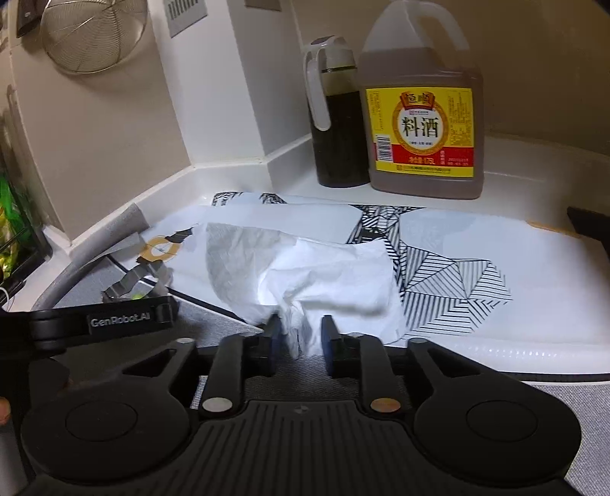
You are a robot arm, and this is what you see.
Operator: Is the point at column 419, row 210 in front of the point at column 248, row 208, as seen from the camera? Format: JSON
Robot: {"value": true}
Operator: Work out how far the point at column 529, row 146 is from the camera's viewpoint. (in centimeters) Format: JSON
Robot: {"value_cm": 26.9}
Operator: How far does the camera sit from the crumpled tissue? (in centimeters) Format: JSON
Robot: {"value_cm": 15.8}
